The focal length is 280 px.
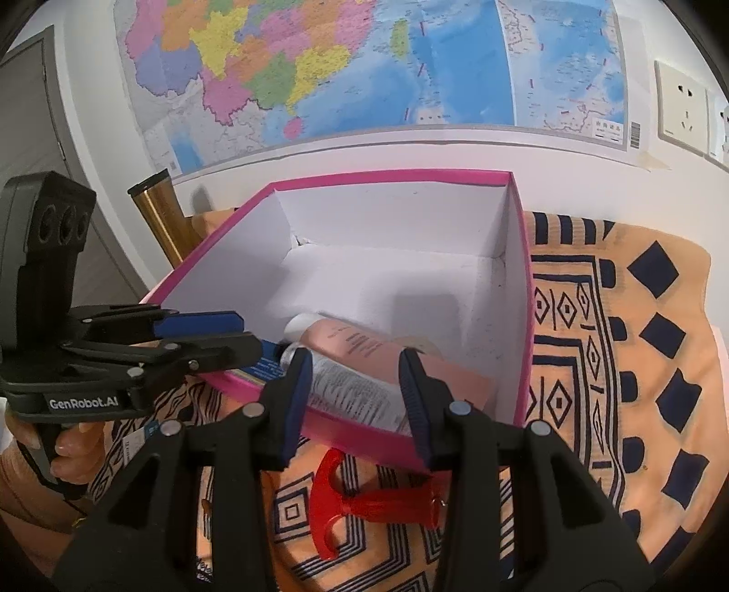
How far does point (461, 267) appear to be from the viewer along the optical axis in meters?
0.288

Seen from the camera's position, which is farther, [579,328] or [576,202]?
[576,202]

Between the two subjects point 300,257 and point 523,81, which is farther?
point 300,257

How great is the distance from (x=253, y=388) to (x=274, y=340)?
0.164m

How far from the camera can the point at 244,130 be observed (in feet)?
1.184

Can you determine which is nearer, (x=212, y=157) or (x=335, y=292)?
(x=335, y=292)

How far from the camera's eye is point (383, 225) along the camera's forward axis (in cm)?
31.9

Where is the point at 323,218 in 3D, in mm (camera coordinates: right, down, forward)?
(-38, -86, 346)

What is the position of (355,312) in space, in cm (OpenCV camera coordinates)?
(0.2, 2.6, 28.4)

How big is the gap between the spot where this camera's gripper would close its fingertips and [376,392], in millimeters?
44

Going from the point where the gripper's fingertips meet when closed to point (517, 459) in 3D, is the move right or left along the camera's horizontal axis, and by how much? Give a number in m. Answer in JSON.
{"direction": "right", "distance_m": 0.046}

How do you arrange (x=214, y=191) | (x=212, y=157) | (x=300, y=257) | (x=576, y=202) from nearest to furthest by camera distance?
1. (x=576, y=202)
2. (x=300, y=257)
3. (x=212, y=157)
4. (x=214, y=191)

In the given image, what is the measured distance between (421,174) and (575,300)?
203mm

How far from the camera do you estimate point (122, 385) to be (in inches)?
2.68

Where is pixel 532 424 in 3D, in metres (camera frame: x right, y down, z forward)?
(0.052, 0.040, 0.062)

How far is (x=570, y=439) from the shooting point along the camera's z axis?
134 mm

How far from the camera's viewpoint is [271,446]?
65 millimetres

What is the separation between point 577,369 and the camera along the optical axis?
17.1 centimetres

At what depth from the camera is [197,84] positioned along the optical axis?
0.326 m

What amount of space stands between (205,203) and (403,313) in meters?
0.503

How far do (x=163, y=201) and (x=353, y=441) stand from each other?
0.469 metres

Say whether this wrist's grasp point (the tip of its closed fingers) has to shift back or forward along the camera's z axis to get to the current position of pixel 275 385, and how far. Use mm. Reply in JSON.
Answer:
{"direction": "back", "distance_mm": 40}

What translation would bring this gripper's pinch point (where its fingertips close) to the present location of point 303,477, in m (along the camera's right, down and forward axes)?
(-0.038, 0.106, 0.041)

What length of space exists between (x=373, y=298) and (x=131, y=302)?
4.656 ft

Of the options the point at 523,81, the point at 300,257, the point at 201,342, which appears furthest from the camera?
the point at 300,257

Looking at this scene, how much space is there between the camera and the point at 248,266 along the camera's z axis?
326 millimetres

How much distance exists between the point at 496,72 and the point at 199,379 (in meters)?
0.435
